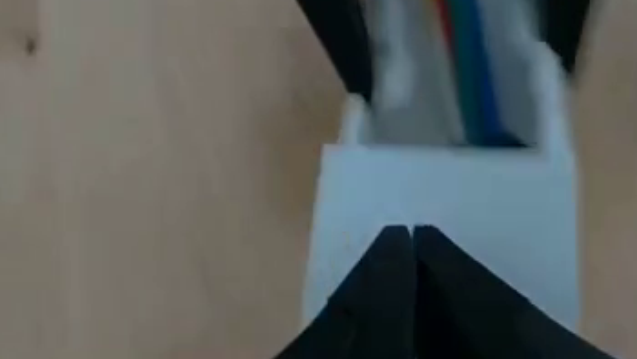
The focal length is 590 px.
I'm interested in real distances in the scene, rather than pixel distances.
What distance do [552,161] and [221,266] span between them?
0.099m

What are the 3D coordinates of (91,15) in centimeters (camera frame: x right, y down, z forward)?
(-8.8, -6.4, 23.1)

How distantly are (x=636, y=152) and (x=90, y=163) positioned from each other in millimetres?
169

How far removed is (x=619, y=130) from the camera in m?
0.158

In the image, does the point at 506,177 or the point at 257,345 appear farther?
the point at 257,345

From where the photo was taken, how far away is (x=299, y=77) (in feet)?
0.635

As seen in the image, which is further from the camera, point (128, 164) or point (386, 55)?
point (128, 164)

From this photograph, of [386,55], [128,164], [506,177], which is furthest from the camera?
[128,164]

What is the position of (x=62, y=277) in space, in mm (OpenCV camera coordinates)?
(-78, 30, 186)

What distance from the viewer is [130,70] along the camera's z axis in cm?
21.4

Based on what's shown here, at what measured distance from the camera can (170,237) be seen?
0.597 ft

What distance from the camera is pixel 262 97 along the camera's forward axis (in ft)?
0.638

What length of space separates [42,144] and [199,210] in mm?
69

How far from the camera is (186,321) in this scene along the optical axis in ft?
0.555

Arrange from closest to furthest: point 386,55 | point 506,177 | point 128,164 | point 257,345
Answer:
point 506,177 → point 386,55 → point 257,345 → point 128,164

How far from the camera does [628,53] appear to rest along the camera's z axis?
167mm

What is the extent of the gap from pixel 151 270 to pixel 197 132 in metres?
0.047

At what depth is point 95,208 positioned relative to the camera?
19.4 centimetres

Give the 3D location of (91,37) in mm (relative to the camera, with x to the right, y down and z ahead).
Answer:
(-86, -54, 226)

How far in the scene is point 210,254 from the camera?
0.577 feet

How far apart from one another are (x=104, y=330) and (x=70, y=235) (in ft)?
0.116

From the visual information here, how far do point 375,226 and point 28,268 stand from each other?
0.425 feet

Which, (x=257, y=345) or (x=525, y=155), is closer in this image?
(x=525, y=155)
